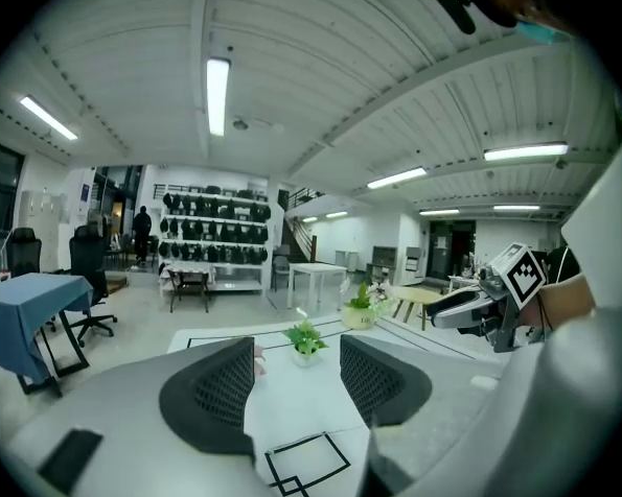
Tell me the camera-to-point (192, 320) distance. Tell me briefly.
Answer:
From the viewpoint of this photo, point (192, 320) is 5.5ft away.
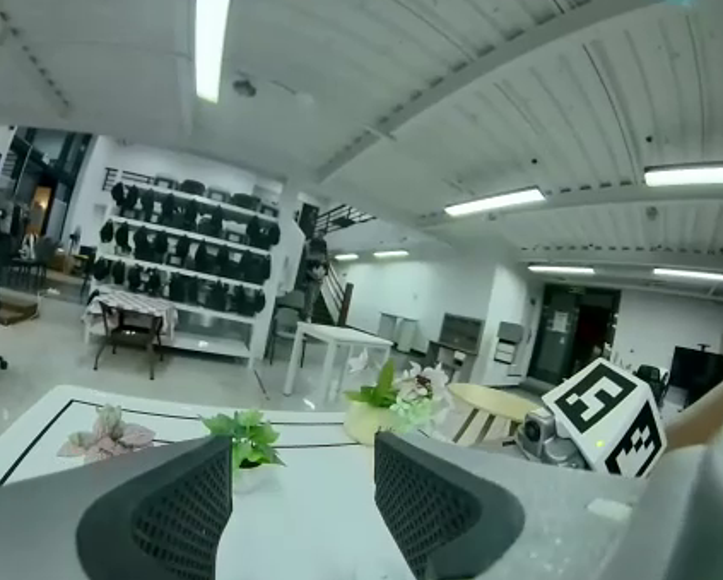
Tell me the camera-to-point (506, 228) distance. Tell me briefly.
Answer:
From the viewpoint of this photo, point (506, 228) is 14.4ft away.
